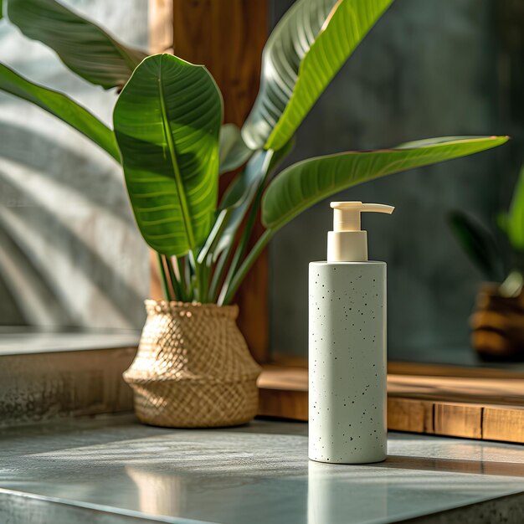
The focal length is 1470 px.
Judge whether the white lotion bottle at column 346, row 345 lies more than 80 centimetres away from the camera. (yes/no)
Yes.
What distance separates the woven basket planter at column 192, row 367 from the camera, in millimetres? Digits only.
1312
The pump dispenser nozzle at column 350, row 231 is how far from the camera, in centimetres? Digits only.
113.1
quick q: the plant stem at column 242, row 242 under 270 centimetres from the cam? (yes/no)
Yes.
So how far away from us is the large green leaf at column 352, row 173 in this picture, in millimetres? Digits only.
1243
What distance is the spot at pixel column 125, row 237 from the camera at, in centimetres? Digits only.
161.9
